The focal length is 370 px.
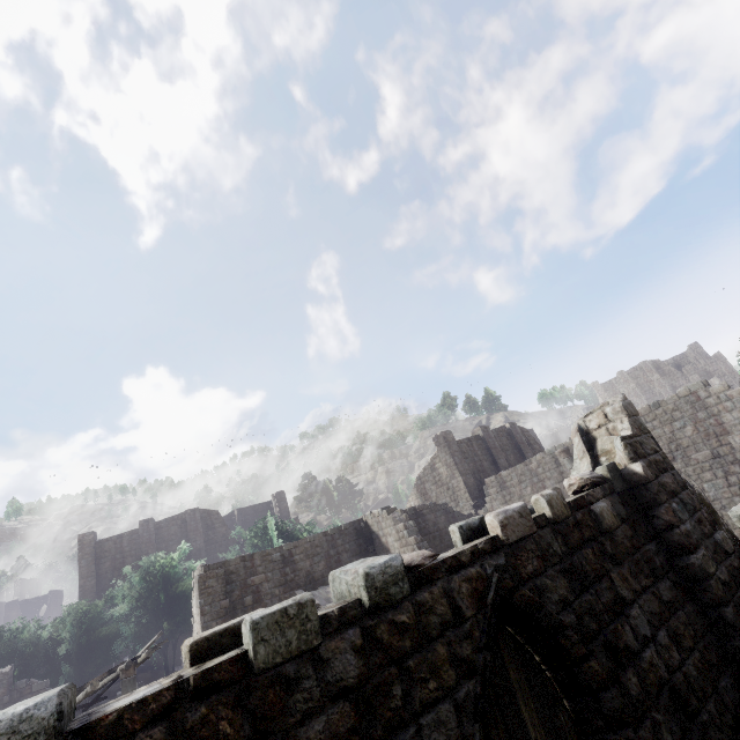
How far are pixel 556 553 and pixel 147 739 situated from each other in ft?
14.6

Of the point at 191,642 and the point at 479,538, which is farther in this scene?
the point at 479,538

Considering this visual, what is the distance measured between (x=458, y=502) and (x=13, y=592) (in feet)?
315

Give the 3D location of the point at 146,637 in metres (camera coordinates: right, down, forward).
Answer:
(-15.84, 18.95, 26.19)

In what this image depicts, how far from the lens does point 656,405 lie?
1883 cm

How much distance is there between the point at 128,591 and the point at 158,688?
104ft

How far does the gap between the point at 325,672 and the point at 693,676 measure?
16.7ft

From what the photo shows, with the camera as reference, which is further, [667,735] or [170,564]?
[170,564]

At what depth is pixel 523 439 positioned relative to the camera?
36.8 meters

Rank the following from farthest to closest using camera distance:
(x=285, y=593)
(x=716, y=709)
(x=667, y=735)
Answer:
(x=285, y=593)
(x=716, y=709)
(x=667, y=735)

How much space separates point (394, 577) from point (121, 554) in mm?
43679

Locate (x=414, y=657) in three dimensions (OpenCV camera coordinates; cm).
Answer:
(39, 253, 326)

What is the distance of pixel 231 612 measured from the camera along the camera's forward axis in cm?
1880

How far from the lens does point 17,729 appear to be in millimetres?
2041

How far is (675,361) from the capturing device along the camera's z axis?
7762cm

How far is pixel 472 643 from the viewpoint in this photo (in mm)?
3568

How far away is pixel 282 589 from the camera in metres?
20.4

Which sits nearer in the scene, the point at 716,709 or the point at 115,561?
the point at 716,709

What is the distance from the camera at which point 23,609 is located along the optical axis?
223ft

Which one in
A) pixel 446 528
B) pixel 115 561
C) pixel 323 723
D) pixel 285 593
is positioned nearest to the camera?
pixel 323 723

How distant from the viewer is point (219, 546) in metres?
39.0

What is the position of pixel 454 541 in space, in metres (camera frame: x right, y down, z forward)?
(1.10, 2.22, 4.77)

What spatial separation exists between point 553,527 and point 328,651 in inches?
132
